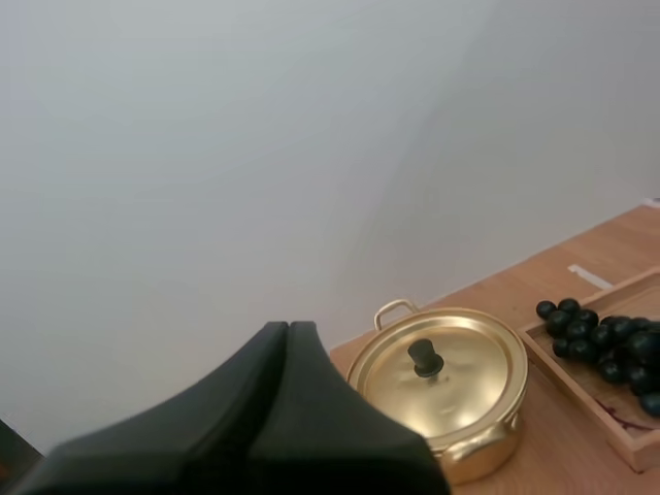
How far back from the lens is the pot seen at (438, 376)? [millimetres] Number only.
352
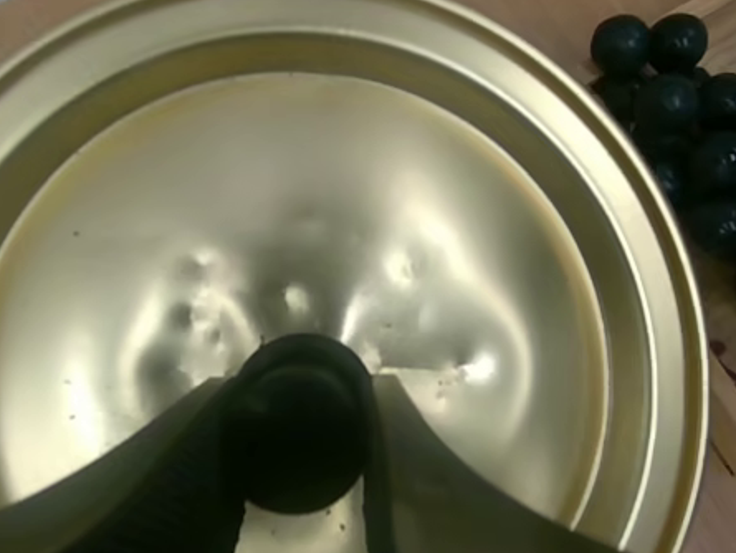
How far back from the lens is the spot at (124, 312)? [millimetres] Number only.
158
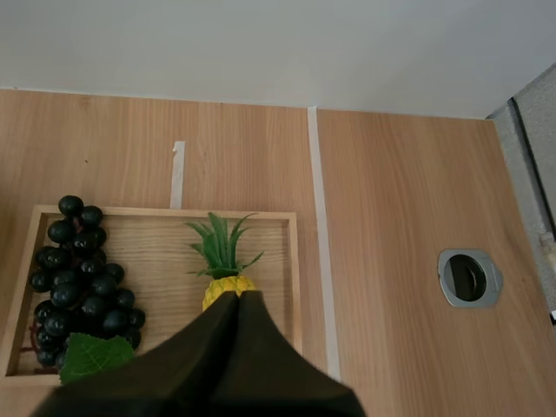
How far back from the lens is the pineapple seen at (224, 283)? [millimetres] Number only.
296
